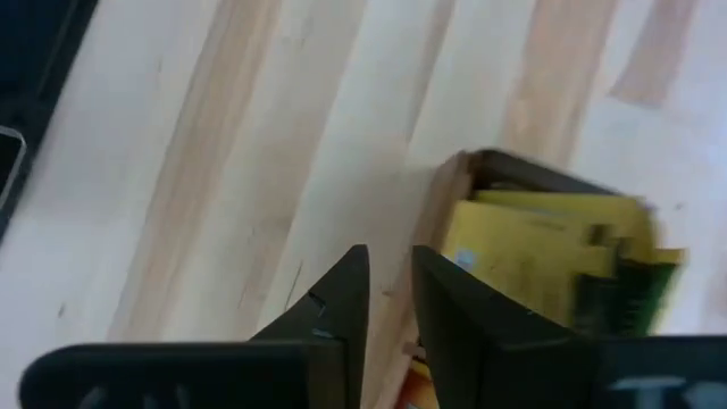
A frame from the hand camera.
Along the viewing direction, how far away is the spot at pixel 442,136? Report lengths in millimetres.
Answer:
roughly 200 millimetres
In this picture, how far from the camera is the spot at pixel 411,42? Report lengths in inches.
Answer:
roughly 8.0 inches
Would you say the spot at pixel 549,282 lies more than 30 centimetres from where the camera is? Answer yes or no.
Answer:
no
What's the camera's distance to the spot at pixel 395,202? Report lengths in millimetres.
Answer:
roughly 197 millimetres
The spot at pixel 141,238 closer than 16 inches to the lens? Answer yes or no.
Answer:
yes
